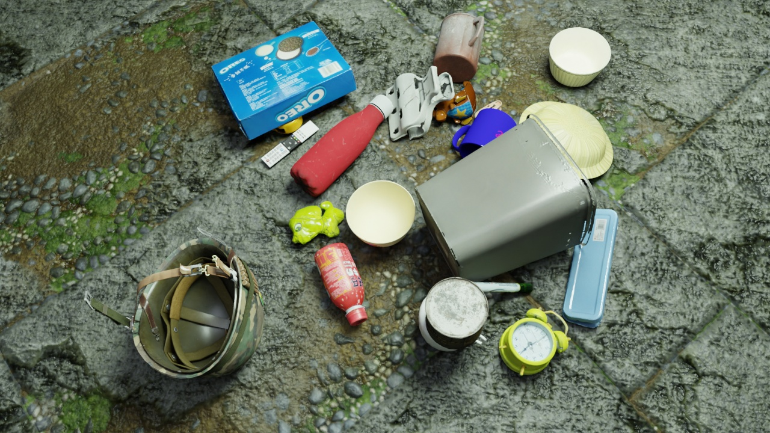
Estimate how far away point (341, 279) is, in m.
0.90
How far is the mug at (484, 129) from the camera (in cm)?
102.5
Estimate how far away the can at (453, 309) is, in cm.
81.7
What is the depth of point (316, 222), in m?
0.97
